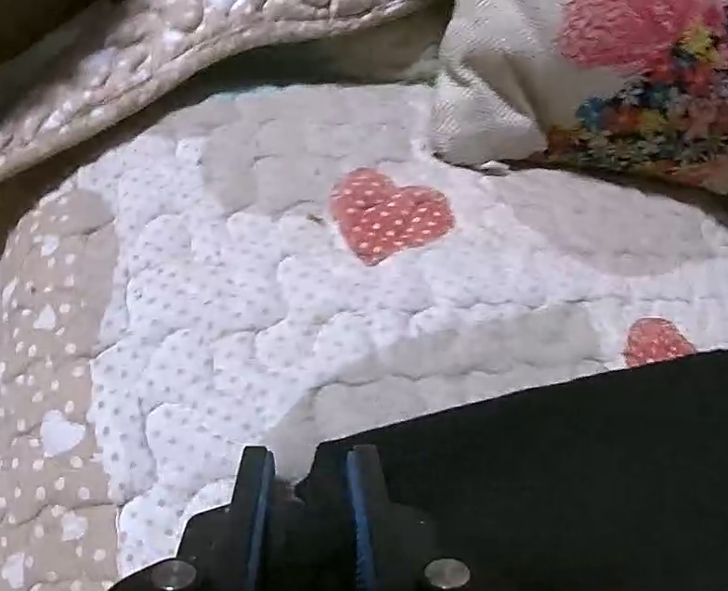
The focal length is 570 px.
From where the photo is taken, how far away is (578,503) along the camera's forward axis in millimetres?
140

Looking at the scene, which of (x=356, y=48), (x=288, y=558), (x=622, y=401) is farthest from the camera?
(x=356, y=48)

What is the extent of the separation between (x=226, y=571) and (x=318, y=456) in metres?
0.06

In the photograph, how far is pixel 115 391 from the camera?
0.14 meters

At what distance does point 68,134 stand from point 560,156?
20.2cm

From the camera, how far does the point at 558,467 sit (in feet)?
0.47

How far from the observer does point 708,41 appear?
193 millimetres

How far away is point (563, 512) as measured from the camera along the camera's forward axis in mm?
138

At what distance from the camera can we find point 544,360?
0.594 feet

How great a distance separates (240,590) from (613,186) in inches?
9.51

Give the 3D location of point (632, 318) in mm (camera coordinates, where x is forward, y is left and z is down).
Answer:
(208, -107, 8)

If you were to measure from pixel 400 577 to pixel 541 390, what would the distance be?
0.09 metres

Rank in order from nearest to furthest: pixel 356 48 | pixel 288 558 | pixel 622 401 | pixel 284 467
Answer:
pixel 288 558 → pixel 284 467 → pixel 622 401 → pixel 356 48

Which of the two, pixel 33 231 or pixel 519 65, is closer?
pixel 33 231

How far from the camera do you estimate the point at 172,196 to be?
0.588 ft

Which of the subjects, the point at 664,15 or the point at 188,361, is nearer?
the point at 188,361

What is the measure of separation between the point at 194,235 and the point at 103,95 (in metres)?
0.07

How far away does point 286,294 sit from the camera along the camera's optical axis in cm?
16.8

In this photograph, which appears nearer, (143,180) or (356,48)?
(143,180)

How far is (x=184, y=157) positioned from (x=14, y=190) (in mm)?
66

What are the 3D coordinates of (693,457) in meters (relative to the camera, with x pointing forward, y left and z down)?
(0.154, -0.106, 0.050)

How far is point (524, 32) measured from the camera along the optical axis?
20.0 cm

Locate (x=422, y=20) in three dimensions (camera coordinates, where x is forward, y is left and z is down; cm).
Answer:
(25.6, -3.1, -13.4)
